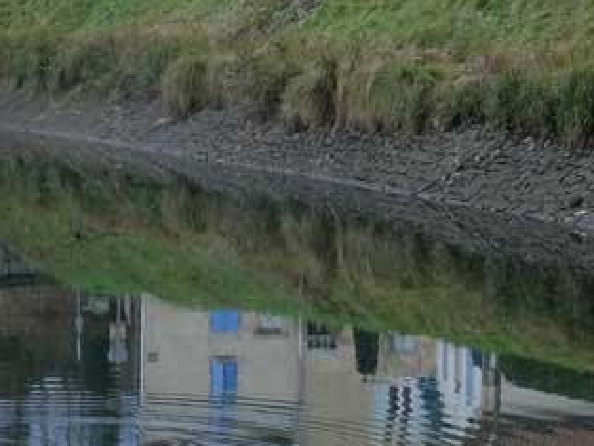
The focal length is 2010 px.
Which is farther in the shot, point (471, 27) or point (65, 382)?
point (471, 27)

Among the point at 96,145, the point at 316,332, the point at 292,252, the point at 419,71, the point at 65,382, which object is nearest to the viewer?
the point at 65,382

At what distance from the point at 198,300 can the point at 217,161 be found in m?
11.7

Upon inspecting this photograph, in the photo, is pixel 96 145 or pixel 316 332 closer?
pixel 316 332

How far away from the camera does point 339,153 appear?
28309 mm

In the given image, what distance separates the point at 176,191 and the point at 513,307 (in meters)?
10.5

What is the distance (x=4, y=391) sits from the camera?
570 inches

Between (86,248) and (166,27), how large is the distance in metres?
15.0

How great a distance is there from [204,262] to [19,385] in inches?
296

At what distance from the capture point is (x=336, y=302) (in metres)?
19.4

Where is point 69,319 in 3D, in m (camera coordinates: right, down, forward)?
(-2.07, 0.87, 18.22)

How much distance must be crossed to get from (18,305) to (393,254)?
15.6 feet

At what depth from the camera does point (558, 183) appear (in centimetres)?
2347

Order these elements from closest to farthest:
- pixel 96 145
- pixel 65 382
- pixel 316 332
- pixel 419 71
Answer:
pixel 65 382, pixel 316 332, pixel 419 71, pixel 96 145

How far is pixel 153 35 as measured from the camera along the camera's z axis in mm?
36920

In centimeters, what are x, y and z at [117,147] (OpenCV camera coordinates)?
(-311, -130, 3465)

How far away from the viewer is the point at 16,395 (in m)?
14.4

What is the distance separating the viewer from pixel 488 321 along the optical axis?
59.9ft

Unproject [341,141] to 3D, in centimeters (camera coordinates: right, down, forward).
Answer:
(64, -115, 2854)

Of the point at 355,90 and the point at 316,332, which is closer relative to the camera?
the point at 316,332

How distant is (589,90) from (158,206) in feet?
21.1

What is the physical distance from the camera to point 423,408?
14.4 m

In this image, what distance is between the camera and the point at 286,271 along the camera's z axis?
70.0 ft
